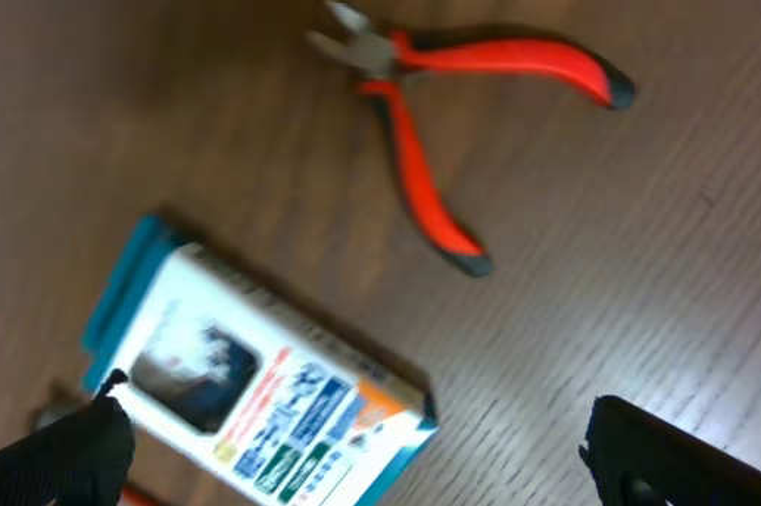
The box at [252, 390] is located 10.2 cm from the end effector's fingertips.
